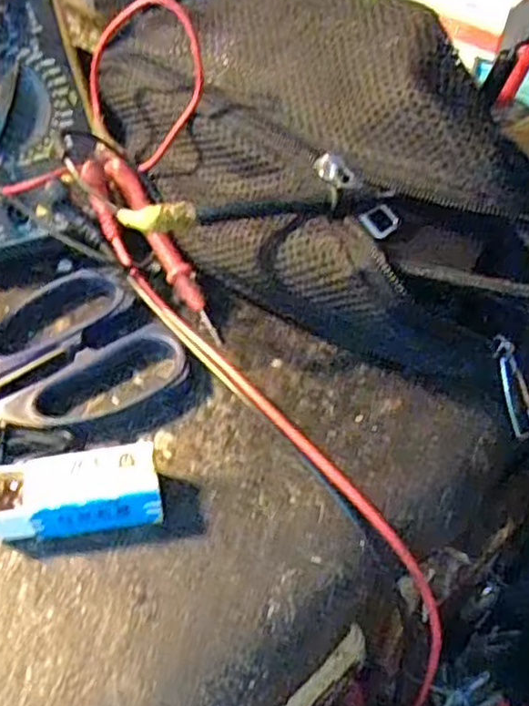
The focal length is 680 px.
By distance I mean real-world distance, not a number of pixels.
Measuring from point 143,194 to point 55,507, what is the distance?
0.512 feet

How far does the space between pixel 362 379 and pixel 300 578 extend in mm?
94

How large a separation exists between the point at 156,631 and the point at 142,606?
10 millimetres

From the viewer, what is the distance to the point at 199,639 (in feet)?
0.717

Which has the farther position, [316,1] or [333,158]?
[316,1]

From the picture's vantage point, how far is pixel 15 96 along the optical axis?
319mm

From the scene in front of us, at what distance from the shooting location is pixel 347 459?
0.879ft

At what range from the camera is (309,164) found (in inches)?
11.25

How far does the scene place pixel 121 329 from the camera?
31.4cm

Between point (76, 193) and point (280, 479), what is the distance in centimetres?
16.7

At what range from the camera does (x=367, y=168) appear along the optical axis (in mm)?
278

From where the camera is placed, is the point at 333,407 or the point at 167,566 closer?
the point at 167,566

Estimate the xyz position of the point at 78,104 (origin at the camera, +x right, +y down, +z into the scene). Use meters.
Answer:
(-0.088, -0.118, 0.325)

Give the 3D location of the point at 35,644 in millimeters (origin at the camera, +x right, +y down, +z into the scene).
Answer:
(-75, 96, 214)

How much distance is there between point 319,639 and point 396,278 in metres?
0.129

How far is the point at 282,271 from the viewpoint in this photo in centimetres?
26.9

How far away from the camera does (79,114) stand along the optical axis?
12.79 inches

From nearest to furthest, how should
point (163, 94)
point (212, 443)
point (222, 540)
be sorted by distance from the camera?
point (222, 540) < point (212, 443) < point (163, 94)

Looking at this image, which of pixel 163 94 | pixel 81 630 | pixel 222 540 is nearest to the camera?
pixel 81 630

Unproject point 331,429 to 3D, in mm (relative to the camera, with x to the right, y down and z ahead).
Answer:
(27, 31, 278)

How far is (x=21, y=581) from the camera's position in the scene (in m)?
0.229

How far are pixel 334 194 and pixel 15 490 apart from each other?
0.161 metres
